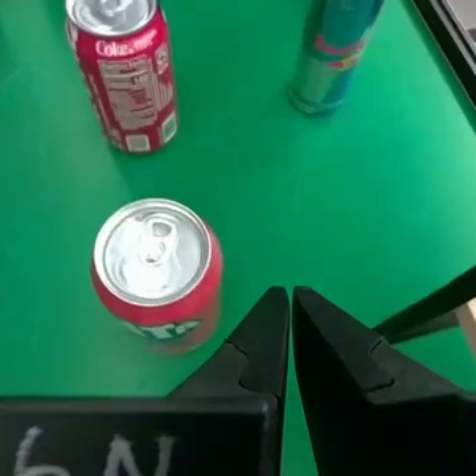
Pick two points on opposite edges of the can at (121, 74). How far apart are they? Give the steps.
True span ≈ 6.0 cm
Edge pixels: (84, 80), (173, 66)
Span in pixels = sqrt((173 - 84)^2 + (80 - 66)^2) = 90 px
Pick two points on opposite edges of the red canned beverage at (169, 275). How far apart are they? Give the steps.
True span ≈ 6.1 cm
Edge pixels: (91, 269), (221, 279)
Span in pixels = sqrt((221 - 91)^2 + (279 - 269)^2) = 130 px
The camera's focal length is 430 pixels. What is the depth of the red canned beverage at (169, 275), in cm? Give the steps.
Distance = focal length * true span / span in pixels = 430 * 6.1 / 130 = 20.2 cm
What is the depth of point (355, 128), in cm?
39.5
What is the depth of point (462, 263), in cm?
35.2
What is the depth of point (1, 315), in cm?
30.3
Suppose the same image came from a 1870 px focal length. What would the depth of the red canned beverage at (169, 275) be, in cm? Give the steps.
Distance = focal length * true span / span in pixels = 1870 * 6.1 / 130 = 87.7 cm
